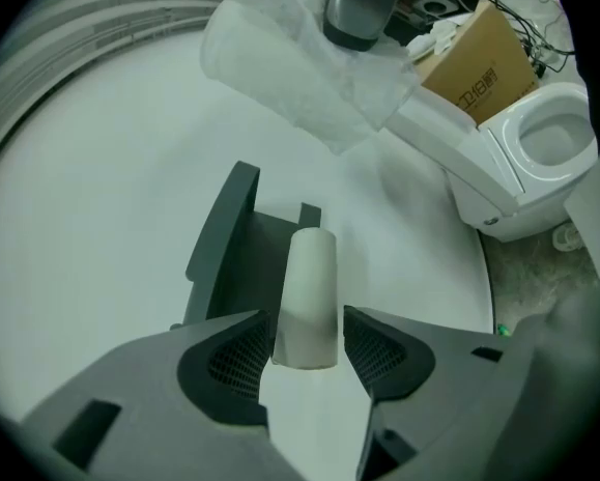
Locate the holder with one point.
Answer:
(256,267)

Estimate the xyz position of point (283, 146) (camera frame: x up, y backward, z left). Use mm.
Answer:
(178, -266, 32)

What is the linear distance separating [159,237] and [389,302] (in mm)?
345

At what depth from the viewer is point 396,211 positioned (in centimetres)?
29.1

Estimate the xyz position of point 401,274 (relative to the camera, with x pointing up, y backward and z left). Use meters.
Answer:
(-0.062, -0.248, -0.180)

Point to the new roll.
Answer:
(276,71)

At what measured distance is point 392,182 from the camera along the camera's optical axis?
0.311m

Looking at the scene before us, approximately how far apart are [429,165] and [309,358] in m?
0.591

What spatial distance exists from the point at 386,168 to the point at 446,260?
0.851 feet

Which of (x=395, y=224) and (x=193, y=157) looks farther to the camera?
(x=395, y=224)

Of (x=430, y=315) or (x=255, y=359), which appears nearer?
(x=255, y=359)

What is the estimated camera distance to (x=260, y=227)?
0.635 ft

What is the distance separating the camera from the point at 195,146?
0.212m

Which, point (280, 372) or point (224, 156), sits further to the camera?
point (224, 156)

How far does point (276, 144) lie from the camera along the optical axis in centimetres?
26.3

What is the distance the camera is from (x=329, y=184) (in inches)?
10.38

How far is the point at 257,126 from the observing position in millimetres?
266

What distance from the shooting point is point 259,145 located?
0.827 ft

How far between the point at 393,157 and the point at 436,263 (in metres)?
0.283
